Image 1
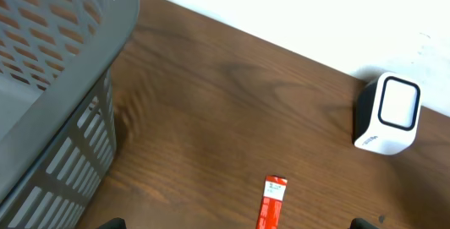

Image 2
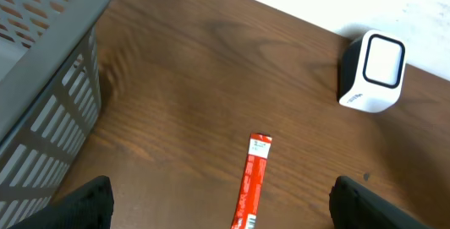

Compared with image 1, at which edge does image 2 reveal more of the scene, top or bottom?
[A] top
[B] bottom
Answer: [B] bottom
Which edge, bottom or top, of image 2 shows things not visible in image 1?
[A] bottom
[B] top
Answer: [A] bottom
